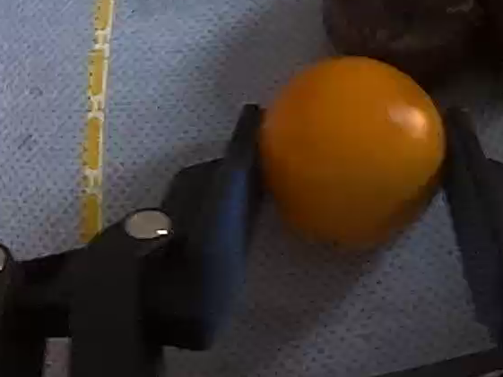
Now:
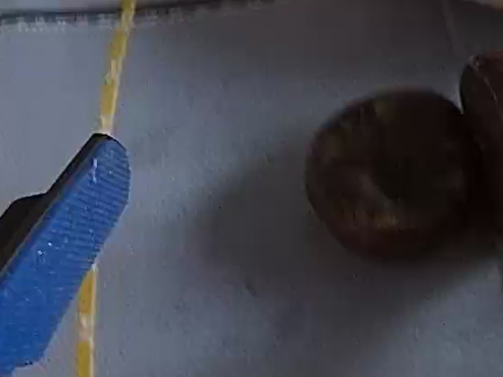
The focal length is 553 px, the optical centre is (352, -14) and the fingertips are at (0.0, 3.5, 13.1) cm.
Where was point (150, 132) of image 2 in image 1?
out of view
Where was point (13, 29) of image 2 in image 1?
out of view
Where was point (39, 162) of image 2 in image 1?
[37, 21]
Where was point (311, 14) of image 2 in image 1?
out of view
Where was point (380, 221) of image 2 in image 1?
[398, 41]
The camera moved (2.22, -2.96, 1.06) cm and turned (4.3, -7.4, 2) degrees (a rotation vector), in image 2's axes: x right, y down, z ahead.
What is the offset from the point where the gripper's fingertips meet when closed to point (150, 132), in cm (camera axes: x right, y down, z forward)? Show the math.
Same point in image 1: out of view, so can't triangulate
Depth ≈ 14.9 cm
Right of the camera ≈ -5.9 cm
Down from the camera ≈ 4.3 cm
From the fingertips = (right, down, depth) - fingertips = (-5.9, 4.3, 14.9) - (0.0, 3.5, 13.1) = (-5.9, 0.8, 1.8) cm
If I closed now, would that point be between the fingertips? no
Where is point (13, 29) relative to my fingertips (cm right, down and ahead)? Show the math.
Same point in image 1: out of view, so can't triangulate
Depth ≈ 18.1 cm
Right of the camera ≈ -12.9 cm
Down from the camera ≈ 1.7 cm
From the fingertips = (right, down, depth) - fingertips = (-12.9, 1.7, 18.1) - (0.0, 3.5, 13.1) = (-12.9, -1.8, 5.0) cm
If I closed now, would that point be between the fingertips? no
